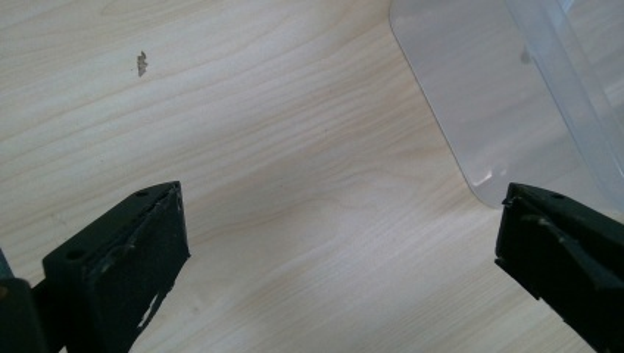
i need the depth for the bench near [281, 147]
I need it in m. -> 0.205
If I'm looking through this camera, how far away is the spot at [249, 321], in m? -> 0.193
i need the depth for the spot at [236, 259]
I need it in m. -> 0.195
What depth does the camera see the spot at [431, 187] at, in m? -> 0.221
